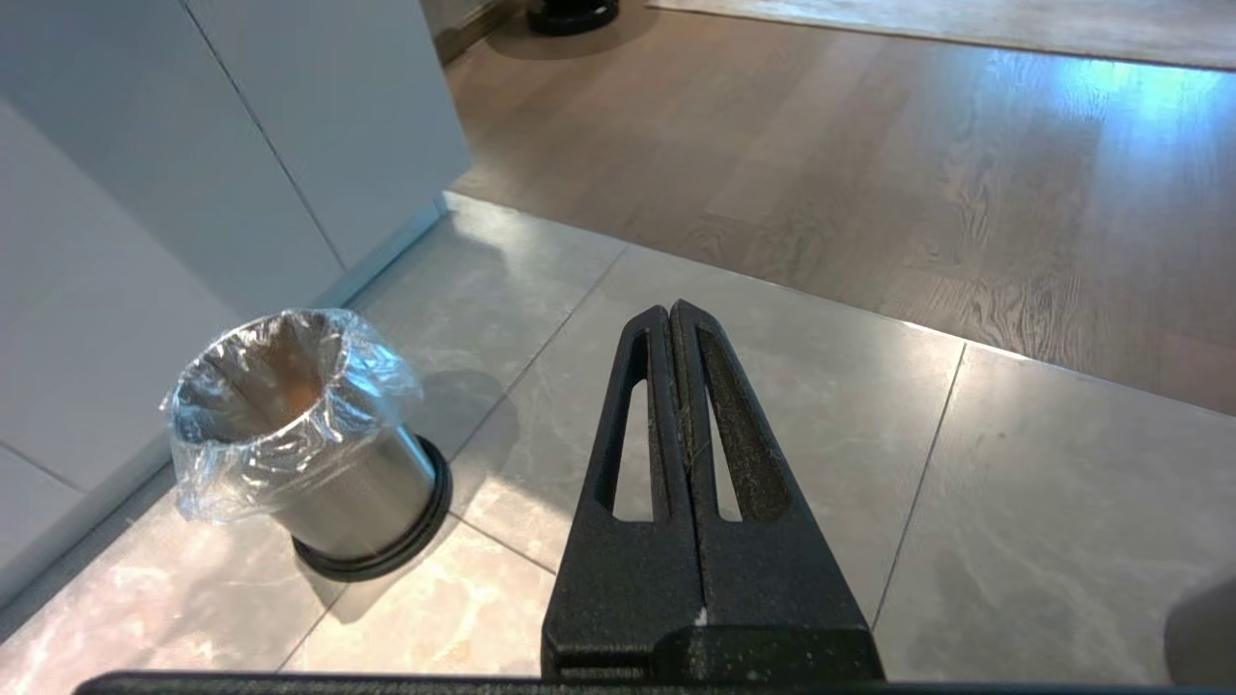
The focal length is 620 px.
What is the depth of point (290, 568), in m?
0.830
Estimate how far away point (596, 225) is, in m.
1.204
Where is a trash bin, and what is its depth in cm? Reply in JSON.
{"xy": [297, 450], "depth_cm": 60.9}
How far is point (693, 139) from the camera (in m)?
1.354
